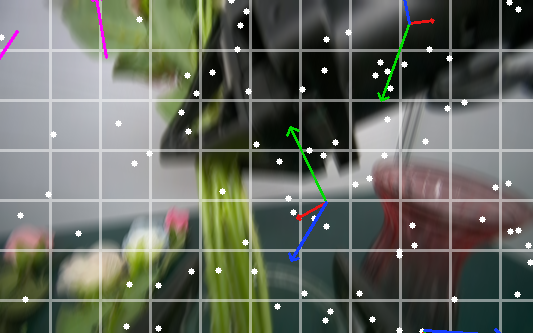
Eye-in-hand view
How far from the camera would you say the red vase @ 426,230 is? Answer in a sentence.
Along the camera's viewing axis, the red vase @ 426,230 is 13.6 centimeters out.
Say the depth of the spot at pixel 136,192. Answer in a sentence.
The camera sees the spot at pixel 136,192 at a depth of 44.1 centimeters.
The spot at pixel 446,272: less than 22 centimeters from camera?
yes
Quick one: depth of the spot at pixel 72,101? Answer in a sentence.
The z-distance from the camera to the spot at pixel 72,101 is 36.5 centimeters.
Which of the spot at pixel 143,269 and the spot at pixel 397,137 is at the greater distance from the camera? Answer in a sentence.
Between the spot at pixel 143,269 and the spot at pixel 397,137, the object deeper in the scene is the spot at pixel 397,137.
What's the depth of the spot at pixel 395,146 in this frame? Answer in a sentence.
The spot at pixel 395,146 is at a depth of 59.4 centimeters.
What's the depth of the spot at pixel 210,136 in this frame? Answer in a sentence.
Measured from the camera, the spot at pixel 210,136 is 8.9 centimeters away.
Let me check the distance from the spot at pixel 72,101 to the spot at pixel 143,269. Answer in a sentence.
Going straight from the spot at pixel 72,101 to the spot at pixel 143,269 covers 33.5 centimeters.
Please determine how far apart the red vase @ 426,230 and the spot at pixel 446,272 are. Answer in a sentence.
Measured in 3D, the distance from the red vase @ 426,230 to the spot at pixel 446,272 is 3.5 centimeters.
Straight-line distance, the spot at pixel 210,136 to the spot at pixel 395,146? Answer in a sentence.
From the spot at pixel 210,136 to the spot at pixel 395,146 it is 67.4 centimeters.
